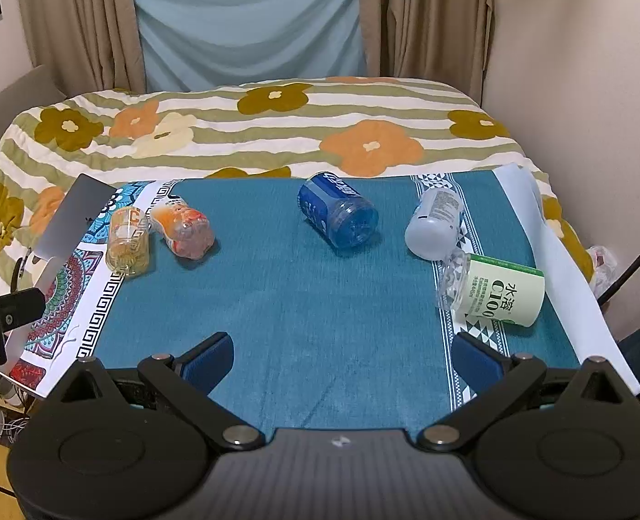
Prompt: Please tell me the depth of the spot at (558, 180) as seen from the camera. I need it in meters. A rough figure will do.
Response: 0.87

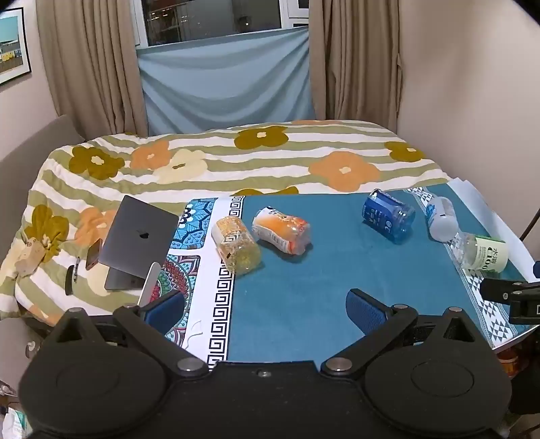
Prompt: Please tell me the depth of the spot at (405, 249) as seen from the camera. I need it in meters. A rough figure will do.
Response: 0.40

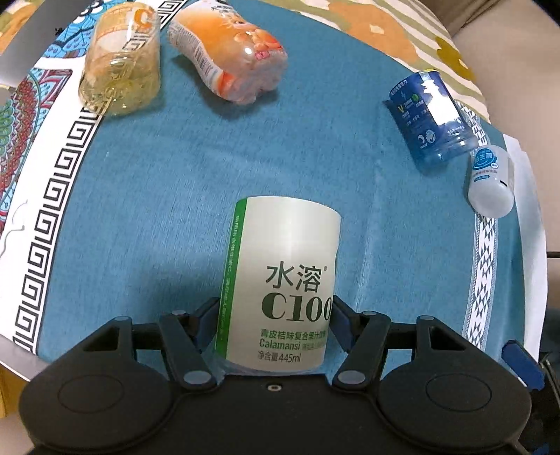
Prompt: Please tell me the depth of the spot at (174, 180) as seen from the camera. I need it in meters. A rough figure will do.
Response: 0.17

